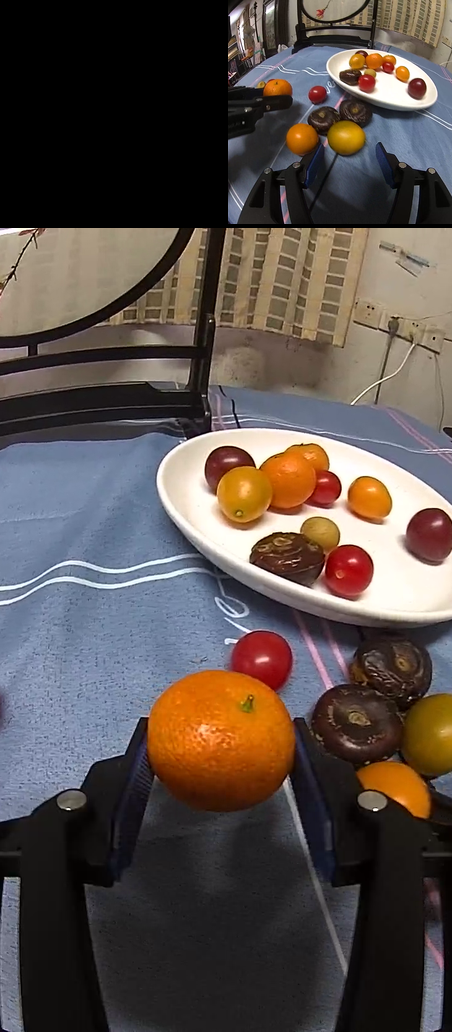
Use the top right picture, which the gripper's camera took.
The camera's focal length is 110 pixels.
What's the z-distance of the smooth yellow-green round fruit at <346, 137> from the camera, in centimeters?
~10.1 centimeters

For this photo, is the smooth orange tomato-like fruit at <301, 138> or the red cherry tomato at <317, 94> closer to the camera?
the smooth orange tomato-like fruit

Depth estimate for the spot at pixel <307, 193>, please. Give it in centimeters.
~8.7 centimeters

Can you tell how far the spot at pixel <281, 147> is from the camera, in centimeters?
~12.5 centimeters

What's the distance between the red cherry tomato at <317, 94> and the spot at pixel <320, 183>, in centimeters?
~12.5 centimeters

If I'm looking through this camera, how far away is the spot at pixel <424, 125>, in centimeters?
~13.6 centimeters

